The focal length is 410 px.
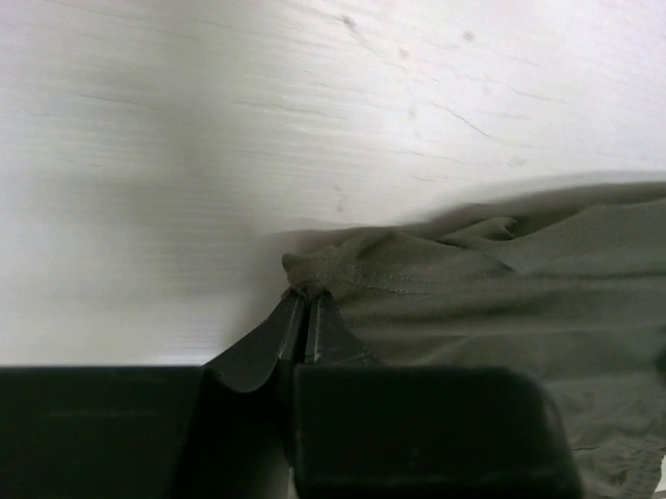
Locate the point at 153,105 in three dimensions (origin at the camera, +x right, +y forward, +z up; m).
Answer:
(-0.046, 0.110, 0.040)

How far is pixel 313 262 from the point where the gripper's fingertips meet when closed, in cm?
1.4

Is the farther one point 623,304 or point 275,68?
point 623,304

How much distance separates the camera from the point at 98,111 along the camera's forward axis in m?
0.108

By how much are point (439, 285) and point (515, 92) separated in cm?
7.8

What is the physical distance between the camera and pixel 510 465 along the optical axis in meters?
0.029

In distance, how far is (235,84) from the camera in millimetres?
111

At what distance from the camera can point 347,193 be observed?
0.465 feet

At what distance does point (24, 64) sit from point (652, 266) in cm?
25.6

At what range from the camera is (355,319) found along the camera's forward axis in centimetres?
17.1

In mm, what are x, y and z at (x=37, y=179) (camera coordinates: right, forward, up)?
(-82, 115, 21)

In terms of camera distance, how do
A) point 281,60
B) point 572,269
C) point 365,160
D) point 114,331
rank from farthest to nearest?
point 572,269
point 114,331
point 365,160
point 281,60

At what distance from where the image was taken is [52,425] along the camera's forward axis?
3.1 cm

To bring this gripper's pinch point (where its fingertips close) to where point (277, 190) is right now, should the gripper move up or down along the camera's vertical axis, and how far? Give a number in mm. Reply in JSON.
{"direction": "up", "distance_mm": 37}

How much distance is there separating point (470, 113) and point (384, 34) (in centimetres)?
4.0

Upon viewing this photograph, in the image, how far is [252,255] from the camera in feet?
0.491

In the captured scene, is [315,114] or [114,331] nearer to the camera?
[315,114]

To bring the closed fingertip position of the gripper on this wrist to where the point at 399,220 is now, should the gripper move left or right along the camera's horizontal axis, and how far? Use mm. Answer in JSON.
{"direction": "right", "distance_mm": 33}

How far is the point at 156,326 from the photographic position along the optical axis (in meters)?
0.162

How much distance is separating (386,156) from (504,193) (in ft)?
0.179

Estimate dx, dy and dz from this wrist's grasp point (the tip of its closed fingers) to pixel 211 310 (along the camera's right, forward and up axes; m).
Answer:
(-0.040, 0.013, -0.006)

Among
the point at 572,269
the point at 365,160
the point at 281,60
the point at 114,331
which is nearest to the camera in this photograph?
the point at 281,60

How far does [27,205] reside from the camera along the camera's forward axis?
120 mm

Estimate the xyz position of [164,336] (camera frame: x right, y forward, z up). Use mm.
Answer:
(-65, 166, -34)

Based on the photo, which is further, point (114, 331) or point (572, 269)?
point (572, 269)

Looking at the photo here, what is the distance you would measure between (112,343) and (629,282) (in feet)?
0.783

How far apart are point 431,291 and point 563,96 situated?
0.281ft
